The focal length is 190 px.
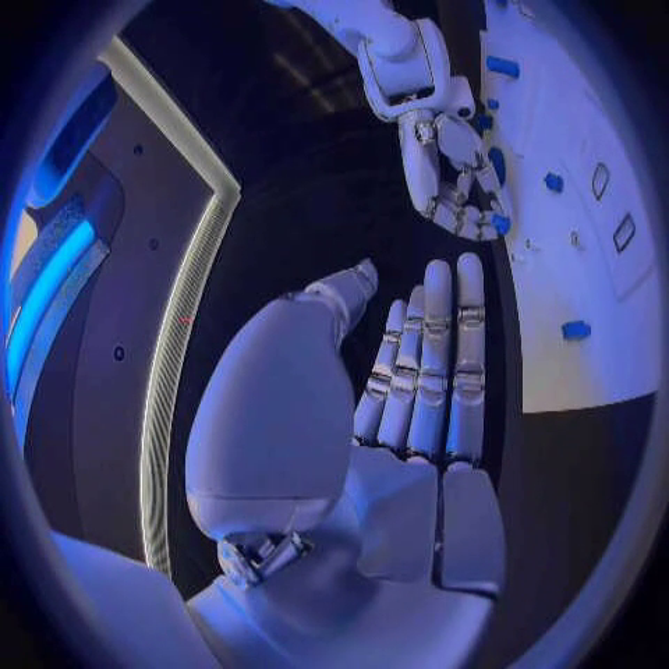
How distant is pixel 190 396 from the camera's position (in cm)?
91.9

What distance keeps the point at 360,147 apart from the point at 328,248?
54.7 cm

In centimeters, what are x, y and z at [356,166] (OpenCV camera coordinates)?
(8.1, -65.8, 77.8)

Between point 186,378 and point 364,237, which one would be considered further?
point 186,378

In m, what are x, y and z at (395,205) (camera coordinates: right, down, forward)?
(0.213, -0.398, 0.641)

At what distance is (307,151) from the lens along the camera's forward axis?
1.001m

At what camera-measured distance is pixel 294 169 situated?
0.997m

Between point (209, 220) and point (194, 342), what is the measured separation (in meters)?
0.737

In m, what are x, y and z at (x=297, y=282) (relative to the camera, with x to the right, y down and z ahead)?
(-0.170, -0.172, 0.744)

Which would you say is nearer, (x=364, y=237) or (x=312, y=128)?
(x=364, y=237)

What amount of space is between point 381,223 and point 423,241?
0.164m

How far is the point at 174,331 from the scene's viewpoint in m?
0.948

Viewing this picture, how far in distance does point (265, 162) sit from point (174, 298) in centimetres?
102.1

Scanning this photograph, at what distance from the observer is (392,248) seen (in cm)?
60.6

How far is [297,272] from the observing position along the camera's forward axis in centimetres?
75.8

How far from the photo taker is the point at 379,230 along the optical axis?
0.644 metres

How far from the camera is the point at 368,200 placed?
699 millimetres

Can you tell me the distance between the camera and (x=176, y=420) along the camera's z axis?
941 millimetres

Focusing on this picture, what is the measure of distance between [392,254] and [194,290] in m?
1.259

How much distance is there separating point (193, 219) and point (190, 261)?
27.2cm
